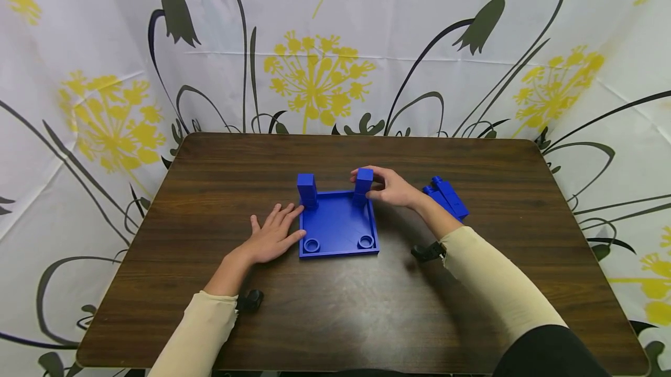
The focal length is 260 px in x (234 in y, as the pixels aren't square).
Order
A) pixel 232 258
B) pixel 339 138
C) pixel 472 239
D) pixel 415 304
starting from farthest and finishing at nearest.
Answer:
pixel 339 138, pixel 415 304, pixel 232 258, pixel 472 239

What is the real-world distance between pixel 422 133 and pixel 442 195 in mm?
248

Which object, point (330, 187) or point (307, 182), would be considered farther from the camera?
point (330, 187)

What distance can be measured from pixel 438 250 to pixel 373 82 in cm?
45.4

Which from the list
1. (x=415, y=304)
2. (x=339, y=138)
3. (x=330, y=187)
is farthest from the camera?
(x=339, y=138)

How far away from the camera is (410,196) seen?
46.8cm

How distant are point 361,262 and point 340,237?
74 millimetres

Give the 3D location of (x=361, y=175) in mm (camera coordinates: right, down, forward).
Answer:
(31, -29, 503)

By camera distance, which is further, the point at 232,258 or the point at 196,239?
the point at 196,239

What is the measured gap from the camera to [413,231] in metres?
0.586

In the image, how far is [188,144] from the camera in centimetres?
73.1

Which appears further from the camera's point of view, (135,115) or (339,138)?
(339,138)

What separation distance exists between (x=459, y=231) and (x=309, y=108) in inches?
19.65

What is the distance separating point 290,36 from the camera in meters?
0.536

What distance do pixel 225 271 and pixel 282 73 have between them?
49.4 centimetres

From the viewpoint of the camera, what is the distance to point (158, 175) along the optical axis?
64.6 centimetres

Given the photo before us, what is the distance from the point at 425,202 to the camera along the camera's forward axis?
45.7 cm

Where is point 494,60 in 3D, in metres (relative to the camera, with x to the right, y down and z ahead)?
(0.337, -0.322, 0.578)

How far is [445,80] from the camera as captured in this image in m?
0.623

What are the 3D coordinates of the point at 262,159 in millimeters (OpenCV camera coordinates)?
(-229, -90, 702)

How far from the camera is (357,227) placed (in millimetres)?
580

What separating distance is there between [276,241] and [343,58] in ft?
1.534

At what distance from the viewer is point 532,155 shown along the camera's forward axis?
733 millimetres
